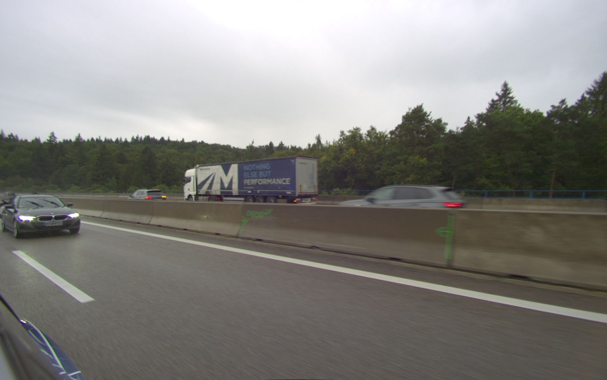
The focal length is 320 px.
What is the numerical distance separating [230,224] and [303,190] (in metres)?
13.6

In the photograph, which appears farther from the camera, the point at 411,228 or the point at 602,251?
the point at 411,228

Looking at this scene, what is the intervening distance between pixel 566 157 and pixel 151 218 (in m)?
43.0

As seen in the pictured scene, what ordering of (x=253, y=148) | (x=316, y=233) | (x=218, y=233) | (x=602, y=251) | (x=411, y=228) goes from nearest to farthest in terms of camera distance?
(x=602, y=251), (x=411, y=228), (x=316, y=233), (x=218, y=233), (x=253, y=148)

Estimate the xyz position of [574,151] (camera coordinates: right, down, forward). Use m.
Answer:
(28.75, -3.81, 32.89)

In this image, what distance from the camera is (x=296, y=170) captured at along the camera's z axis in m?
23.7

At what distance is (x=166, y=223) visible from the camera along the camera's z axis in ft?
41.0

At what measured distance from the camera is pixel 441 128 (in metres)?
38.6

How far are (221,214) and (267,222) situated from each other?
2.13 m

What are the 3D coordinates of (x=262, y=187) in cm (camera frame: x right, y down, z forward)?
(-299, -9, 2610)

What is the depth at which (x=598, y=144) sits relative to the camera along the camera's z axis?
3382 cm

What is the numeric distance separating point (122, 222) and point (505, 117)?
156 feet

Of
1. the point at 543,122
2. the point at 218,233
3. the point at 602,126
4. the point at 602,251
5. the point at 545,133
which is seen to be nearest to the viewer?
the point at 602,251

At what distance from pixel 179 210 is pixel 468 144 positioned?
35.9 metres

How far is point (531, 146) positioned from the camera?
4166 cm

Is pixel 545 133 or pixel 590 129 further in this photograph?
pixel 545 133

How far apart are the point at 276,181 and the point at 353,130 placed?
2227 centimetres

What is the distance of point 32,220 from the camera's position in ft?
41.0

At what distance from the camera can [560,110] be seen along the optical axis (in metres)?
36.9

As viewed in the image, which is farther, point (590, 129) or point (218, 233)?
point (590, 129)

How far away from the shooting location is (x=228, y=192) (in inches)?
1140

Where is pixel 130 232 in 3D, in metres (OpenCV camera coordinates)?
(-6.56, 1.63, 12.25)

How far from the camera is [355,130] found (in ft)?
144
